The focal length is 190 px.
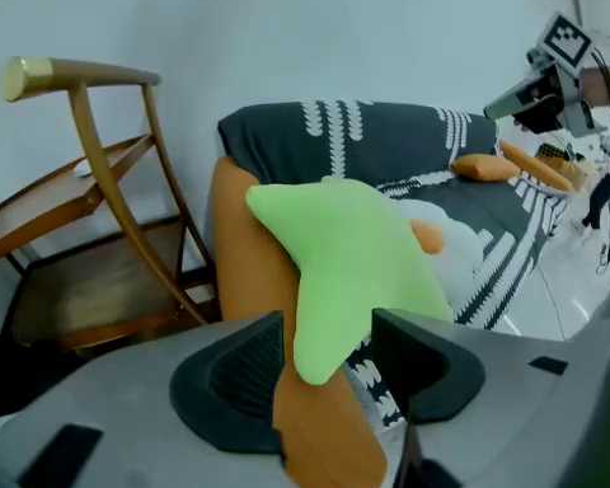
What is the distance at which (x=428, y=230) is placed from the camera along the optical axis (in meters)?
0.405

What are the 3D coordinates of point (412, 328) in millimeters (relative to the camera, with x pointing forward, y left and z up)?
(67, -41, -34)

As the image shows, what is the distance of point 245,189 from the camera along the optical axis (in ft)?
1.150

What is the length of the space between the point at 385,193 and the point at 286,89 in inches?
17.94

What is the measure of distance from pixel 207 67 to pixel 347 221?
1.525ft

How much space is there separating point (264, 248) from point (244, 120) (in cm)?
34.3

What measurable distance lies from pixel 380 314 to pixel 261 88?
534 mm

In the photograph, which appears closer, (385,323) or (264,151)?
(385,323)

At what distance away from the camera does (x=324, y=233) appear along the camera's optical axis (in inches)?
9.10

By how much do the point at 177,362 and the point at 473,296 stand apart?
0.515 meters

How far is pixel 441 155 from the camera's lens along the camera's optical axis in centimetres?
68.1

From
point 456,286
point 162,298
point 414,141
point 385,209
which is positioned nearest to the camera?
point 385,209

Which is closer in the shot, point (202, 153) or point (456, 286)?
point (456, 286)

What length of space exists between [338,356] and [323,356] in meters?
0.014

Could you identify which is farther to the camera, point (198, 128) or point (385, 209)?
point (198, 128)

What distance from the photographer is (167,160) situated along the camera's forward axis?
13.66 inches

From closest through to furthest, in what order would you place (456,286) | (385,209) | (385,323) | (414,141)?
(385,323), (385,209), (456,286), (414,141)

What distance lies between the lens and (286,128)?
1.414 ft

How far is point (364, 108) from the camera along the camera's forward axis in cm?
47.6

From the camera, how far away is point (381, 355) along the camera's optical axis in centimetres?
8.5

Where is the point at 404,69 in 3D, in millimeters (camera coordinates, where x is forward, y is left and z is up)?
(441, -333, 588)

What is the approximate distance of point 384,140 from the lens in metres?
0.546

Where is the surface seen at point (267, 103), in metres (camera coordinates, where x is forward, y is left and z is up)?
(0.417, 0.105, 0.359)
